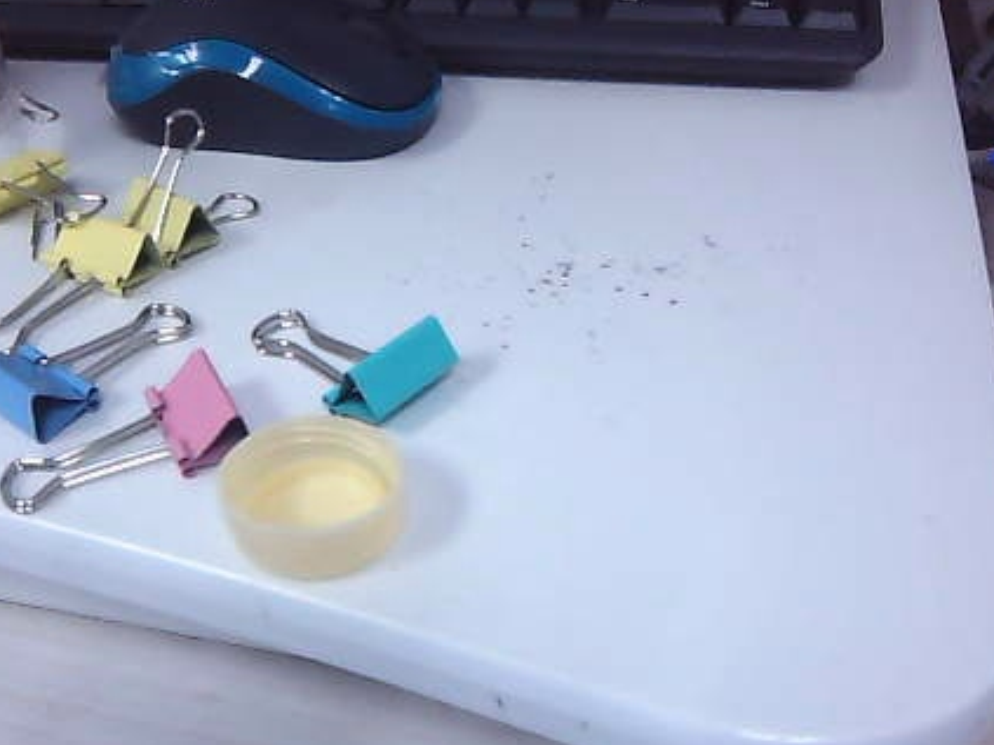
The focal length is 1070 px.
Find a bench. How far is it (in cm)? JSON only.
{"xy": [729, 426], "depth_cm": 21.7}
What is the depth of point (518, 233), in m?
0.274
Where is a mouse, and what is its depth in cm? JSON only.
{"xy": [276, 90], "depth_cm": 29.3}
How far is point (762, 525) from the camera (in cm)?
19.6
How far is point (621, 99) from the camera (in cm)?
32.6
